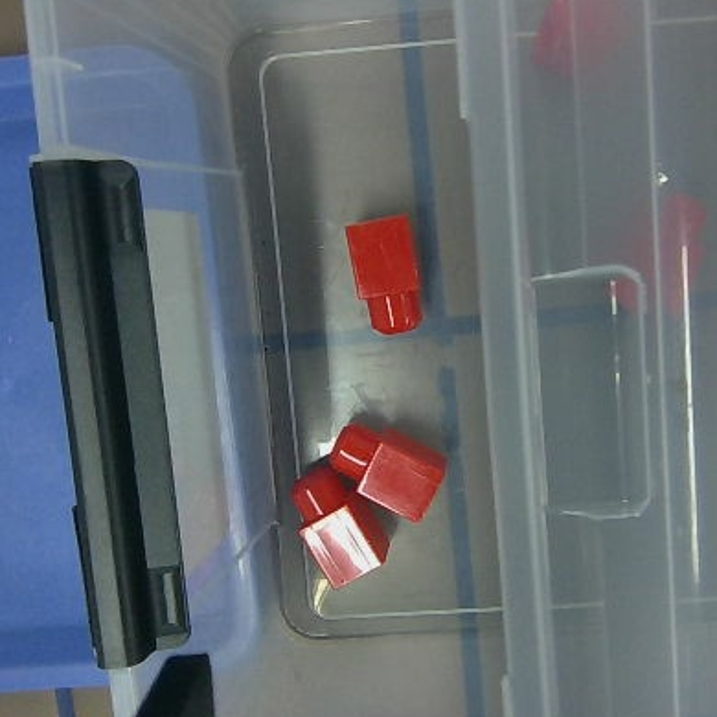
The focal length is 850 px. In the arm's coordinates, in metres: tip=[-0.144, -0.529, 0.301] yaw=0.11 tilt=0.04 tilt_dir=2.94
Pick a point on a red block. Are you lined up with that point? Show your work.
Red block: pixel (399, 473)
Going straight down, the gripper lands at: (453, 414)
Offset right in the image: about -0.027 m
Offset up in the image: about -0.024 m
Image right, in the arm's axes = (cos(yaw), sin(yaw)) = (cos(0.11), sin(0.11)) = (0.994, 0.110)
Image up, in the arm's axes = (-sin(yaw), cos(yaw)) = (-0.110, 0.994)
Move = offset right * image right + offset up * image up = -0.027 * (0.994, 0.110) + (-0.024) * (-0.110, 0.994) = (-0.024, -0.027) m
Goal = tip + move = (-0.144, -0.529) + (-0.024, -0.027) = (-0.168, -0.556) m
Length of the move = sqrt((-0.024)^2 + (-0.027)^2) = 0.036 m
Lined up (within 0.02 m)? 0.036 >= 0.02, so no
